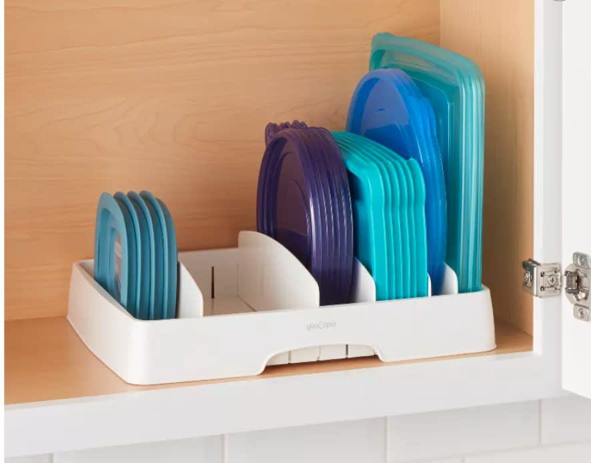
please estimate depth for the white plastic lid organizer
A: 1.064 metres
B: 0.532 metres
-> A
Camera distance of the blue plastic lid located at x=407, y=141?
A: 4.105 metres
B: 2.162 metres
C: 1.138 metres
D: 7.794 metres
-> C
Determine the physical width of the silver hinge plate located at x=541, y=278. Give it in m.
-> 0.027 metres
